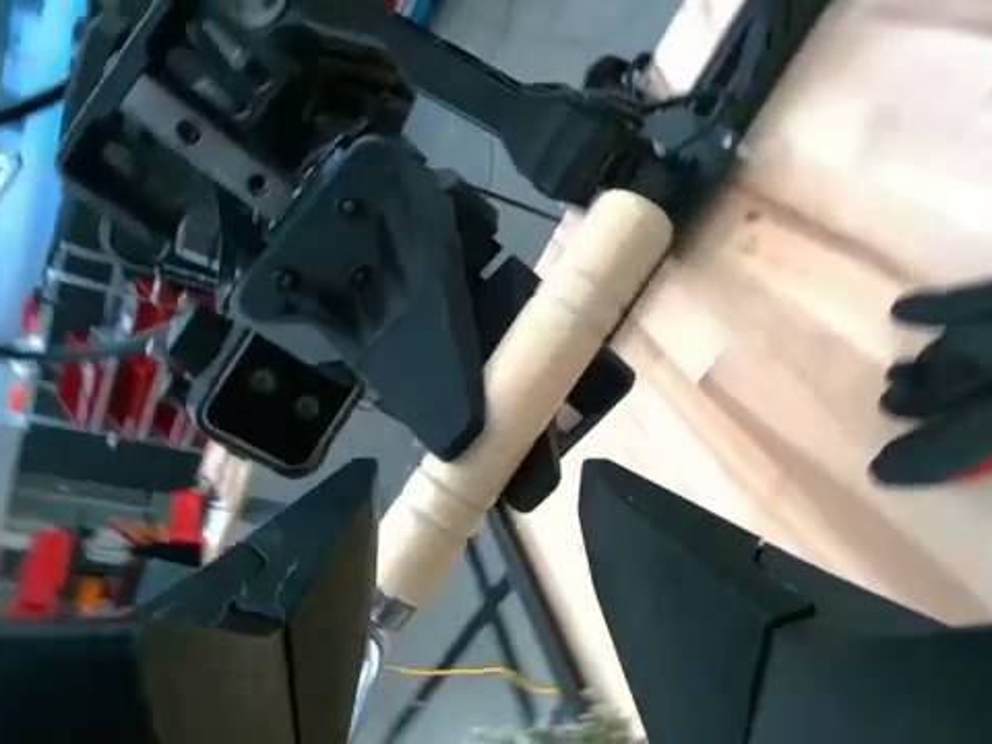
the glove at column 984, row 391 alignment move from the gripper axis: right by 26.6 cm, down by 6.2 cm
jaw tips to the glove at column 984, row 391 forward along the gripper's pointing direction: 20.8 cm
